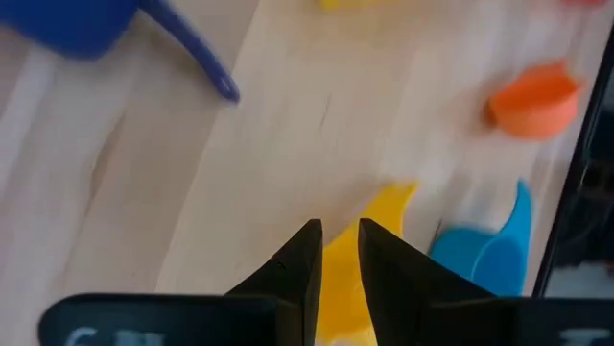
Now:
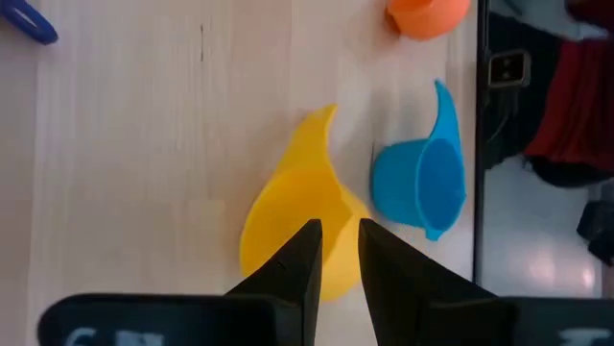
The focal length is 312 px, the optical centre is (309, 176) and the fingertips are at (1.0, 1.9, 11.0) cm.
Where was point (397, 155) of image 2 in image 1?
[462, 239]
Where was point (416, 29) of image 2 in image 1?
[513, 126]
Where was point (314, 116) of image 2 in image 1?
[396, 185]
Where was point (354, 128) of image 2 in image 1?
[428, 202]
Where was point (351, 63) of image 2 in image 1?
[442, 143]
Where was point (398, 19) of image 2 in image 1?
[497, 113]
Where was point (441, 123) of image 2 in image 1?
[514, 222]
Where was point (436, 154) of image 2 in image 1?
[501, 251]
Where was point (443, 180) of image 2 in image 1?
[502, 275]
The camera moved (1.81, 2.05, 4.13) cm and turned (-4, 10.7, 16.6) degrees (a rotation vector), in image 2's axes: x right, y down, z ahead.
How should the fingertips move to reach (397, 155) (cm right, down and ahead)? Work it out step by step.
Match in image 1: (462, 239)
Lens distortion: small
Without the rotation = (462, 239) rotated by (4, -10.7, -16.6) degrees = (402, 179)
Parallax in y = 179 − 155 = 24 px
Pixels from centre = 179 − 176 = 3 px
Depth = (focal length × move down − pixels from centre × move ahead) / parallax = (312 × 2.05 − 3 × 4.13) / 24 = (639.6 − 12.39) / 24 = 627.21 / 24 = 26.1 cm
Right of the camera = (x − centre x) × depth / focal length = (397 − 309) × 26.1 / 312 = 7.4 cm
Down from the camera = (y − centre y) × depth / focal length = (155 − 176) × 26.1 / 312 = -1.8 cm
Offset = (right, down, depth) − fingertips = (7.4, -1.8, 26.1) − (1.0, 1.9, 11.0) = (6.4, -3.7, 15.1) cm
If I closed now, would that point be between the fingertips? no
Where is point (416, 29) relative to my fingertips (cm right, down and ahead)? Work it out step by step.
Match in image 1: (513, 126)
Lens distortion: small
Without the rotation = (513, 126) rotated by (4, -10.7, -16.6) degrees = (418, 65)
Parallax in y = 65 − 29 = 36 px
Pixels from centre = 65 − 176 = -111 px
Depth = (focal length × move down − pixels from centre × move ahead) / parallax = (312 × 2.05 − (-111) × 4.13) / 36 = (639.6 − (-458.43)) / 36 = 1098.03 / 36 = 30.5 cm
Right of the camera ≈ 10.6 cm
Down from the camera ≈ -14.6 cm
Offset = (right, down, depth) − fingertips = (10.6, -14.6, 30.5) − (1.0, 1.9, 11.0) = (9.6, -16.5, 19.5) cm
If I closed now, would that point be between the fingertips? no
